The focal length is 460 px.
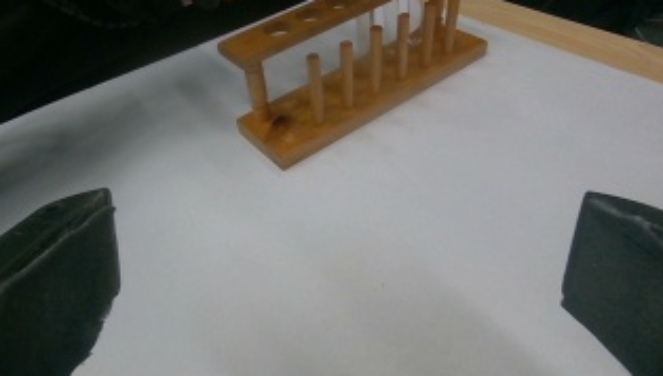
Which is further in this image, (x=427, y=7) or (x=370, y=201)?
(x=427, y=7)

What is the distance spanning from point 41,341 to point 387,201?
0.271m

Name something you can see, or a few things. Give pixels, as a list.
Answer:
- rack (353, 55)

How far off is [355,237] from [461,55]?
22.2 centimetres

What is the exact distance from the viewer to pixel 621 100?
15.11 inches

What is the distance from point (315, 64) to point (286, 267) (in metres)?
0.145

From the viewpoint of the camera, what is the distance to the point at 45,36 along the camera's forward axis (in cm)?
31.6

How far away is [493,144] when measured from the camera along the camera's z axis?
14.03 inches

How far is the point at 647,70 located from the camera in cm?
44.7

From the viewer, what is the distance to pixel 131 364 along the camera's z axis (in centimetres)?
24.5

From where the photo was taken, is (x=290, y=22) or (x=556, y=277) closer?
(x=556, y=277)

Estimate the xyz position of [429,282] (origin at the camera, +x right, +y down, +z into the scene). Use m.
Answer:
(0.056, 0.055, 0.273)

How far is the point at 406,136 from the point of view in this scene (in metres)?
0.371

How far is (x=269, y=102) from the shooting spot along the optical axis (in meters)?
0.393

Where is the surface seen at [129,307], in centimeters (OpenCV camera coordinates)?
(-12.3, 7.3, 27.1)

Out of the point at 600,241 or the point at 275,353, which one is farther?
the point at 275,353

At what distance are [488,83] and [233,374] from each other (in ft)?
1.055

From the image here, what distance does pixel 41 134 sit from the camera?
16.26 inches
